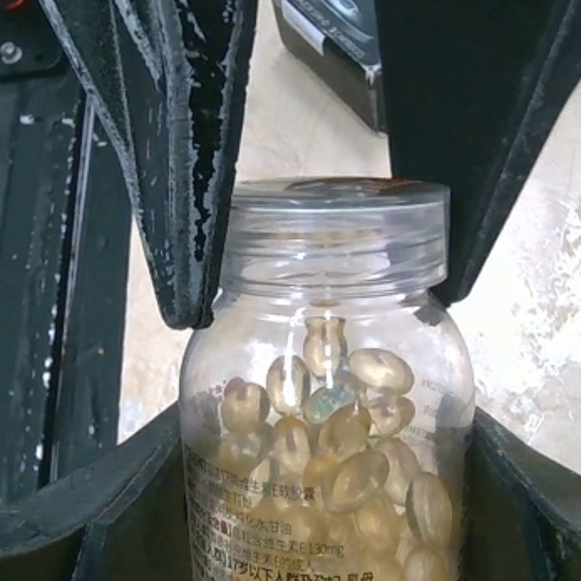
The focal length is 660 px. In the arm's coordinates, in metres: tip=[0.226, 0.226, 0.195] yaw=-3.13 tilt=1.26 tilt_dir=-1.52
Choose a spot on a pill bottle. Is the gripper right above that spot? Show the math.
Pill bottle: at (329, 387)
Spot straight below the gripper: (330, 409)
Error right in the picture ≈ 0.007 m
Error up in the picture ≈ -0.011 m (measured parallel to the ground, though from here the point appears above the landing spot)
Picture right, in the arm's axes = (cos(yaw), sin(yaw)) = (cos(-3.13), sin(-3.13)) = (-1.000, -0.012)
Picture up, in the arm's axes = (-sin(yaw), cos(yaw)) = (0.012, -1.000)
Move = error right * picture right + error up * picture up = 0.007 * (-1.000, -0.012) + (-0.011) * (0.012, -1.000) = (-0.007, 0.011) m
New position = tip + move = (0.226, 0.226) + (-0.007, 0.011) = (0.219, 0.237) m
Distance to move = sqrt((-0.007)^2 + 0.011^2) = 0.013 m
Lined up (within 0.02 m)? 0.013 < 0.02, so yes
